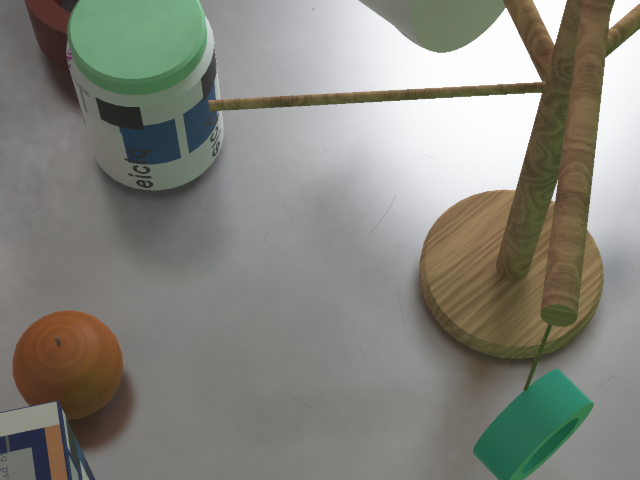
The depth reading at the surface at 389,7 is 27.6 in.
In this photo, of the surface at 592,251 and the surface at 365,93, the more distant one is the surface at 592,251.
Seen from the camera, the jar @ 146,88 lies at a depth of 29.2 in.
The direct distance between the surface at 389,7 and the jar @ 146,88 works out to 5.8 in.
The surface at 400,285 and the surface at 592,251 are 4.7 in apart.
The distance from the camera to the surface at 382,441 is 30.0 in.
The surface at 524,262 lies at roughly 30.5 in from the camera.
